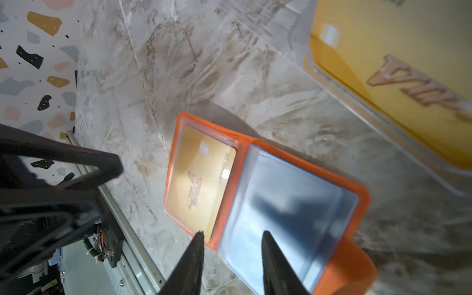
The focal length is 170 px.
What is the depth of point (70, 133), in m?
0.478
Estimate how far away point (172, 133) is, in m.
0.191
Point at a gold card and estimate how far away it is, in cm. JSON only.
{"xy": [204, 160], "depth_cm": 13.5}
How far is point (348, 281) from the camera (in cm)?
9.0
